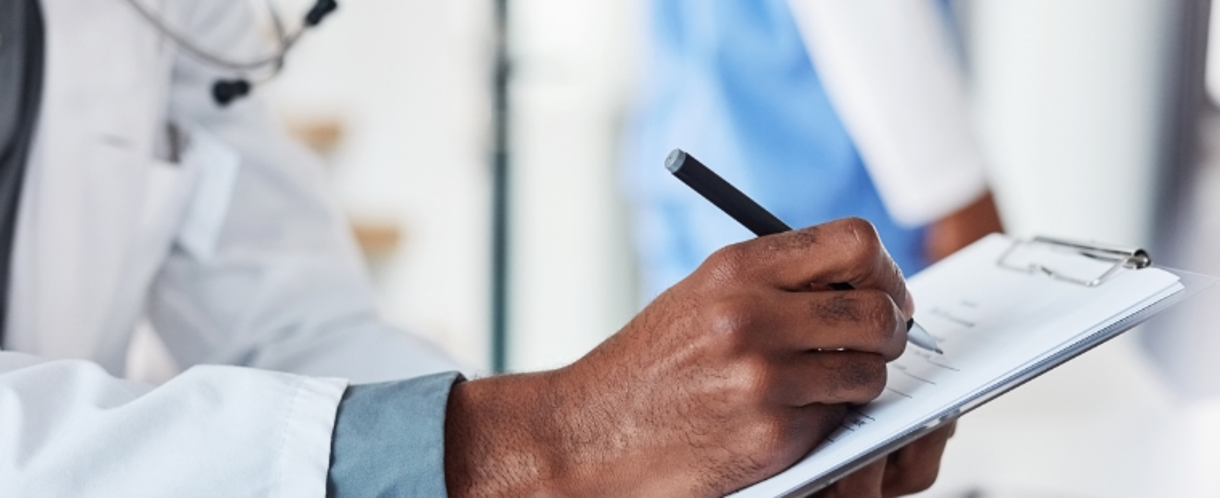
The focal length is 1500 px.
Q1. The black pen, length end to end?
A1. 5.2 inches

Q2. How much jaw opening does the black pen require?
A2. 0.4 inches

Q3. Estimate the distance from the camera to the black pen.
A3. 23.7 inches

